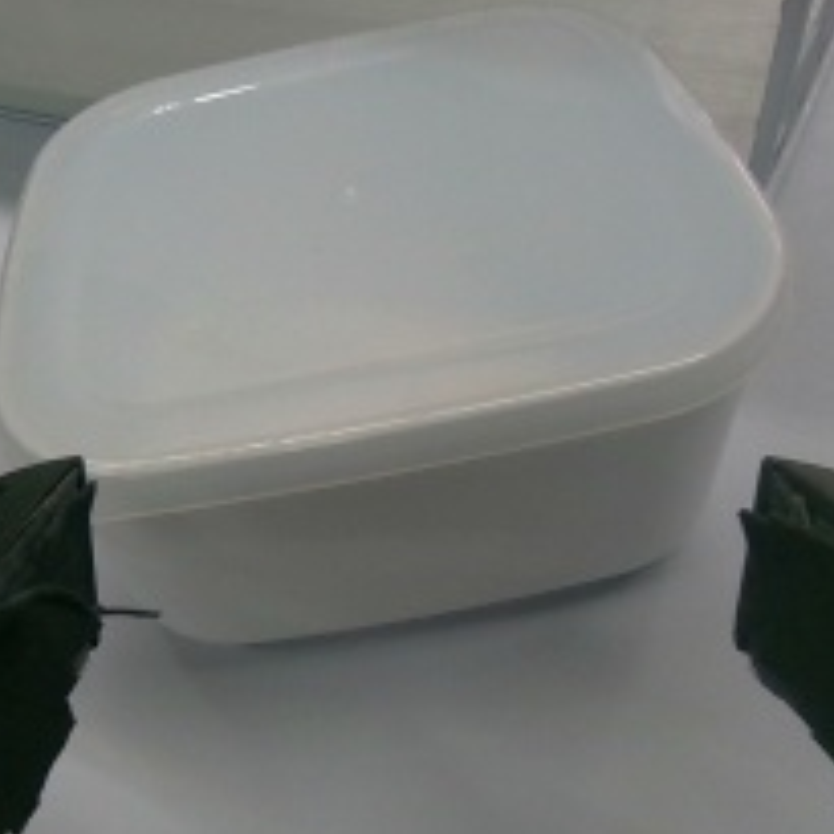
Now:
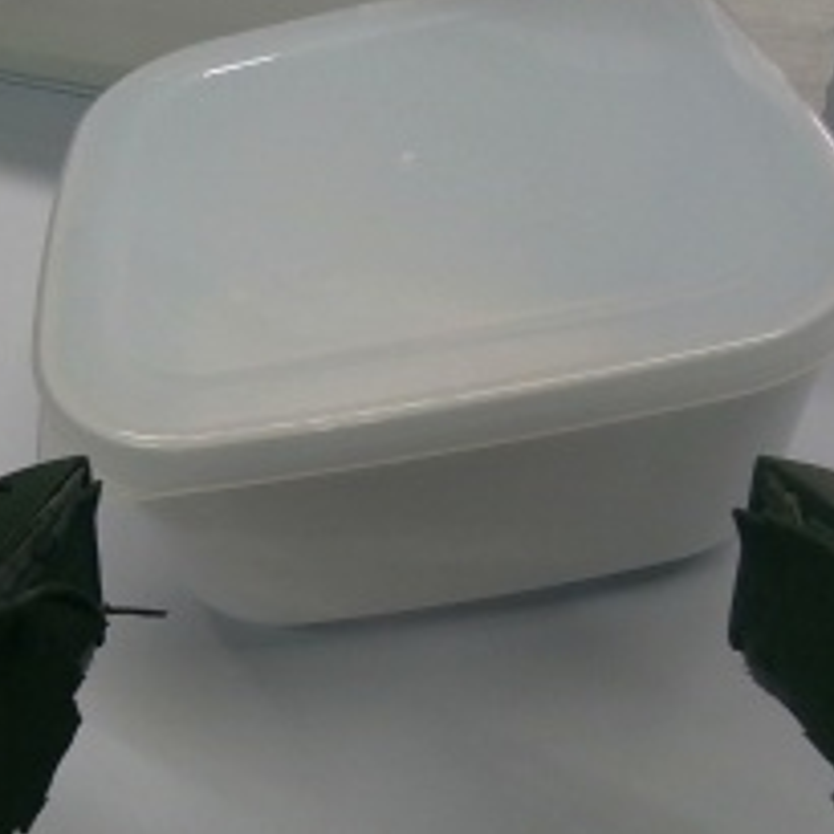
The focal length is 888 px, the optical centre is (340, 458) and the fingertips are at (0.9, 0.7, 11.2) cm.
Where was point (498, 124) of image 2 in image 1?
[440, 158]
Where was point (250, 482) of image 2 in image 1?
[218, 502]
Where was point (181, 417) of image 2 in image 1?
[138, 443]
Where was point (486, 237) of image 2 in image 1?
[432, 266]
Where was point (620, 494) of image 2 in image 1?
[570, 509]
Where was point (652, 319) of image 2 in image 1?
[586, 343]
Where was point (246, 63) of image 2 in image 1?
[197, 99]
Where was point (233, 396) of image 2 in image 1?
[188, 423]
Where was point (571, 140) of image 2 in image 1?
[508, 173]
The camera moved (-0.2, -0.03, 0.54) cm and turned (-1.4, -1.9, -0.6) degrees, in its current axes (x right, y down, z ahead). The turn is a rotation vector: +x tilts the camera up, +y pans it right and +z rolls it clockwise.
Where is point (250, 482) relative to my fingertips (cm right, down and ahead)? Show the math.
In image 1: (218, 502)
Lens distortion: small
With the camera's turn undone = (218, 502) rotated by (1.4, 1.9, 0.6) degrees = (248, 479)
Disparity in y = 479 - 482 = -3 px, too small to triangulate
Depth ≈ 12.3 cm
Right of the camera = (x - centre x) × depth / focal length = (250 - 340) × 12.3 / 888 = -1.2 cm
Down from the camera = (y - centre y) × depth / focal length = (482 - 458) × 12.3 / 888 = 0.3 cm
From the fingertips = (right, down, depth) - fingertips = (-1.2, 0.3, 12.3) - (0.9, 0.7, 11.2) = (-2.1, -0.4, 1.1) cm
Would the fingertips close on that exact spot? maybe
